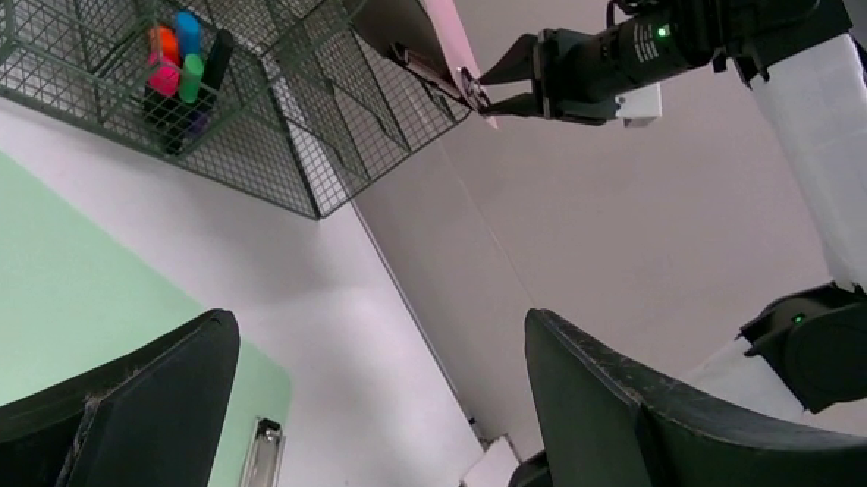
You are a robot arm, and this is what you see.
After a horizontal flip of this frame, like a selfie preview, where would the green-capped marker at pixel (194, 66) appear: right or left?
right

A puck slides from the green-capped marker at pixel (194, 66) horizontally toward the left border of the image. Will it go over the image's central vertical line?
no

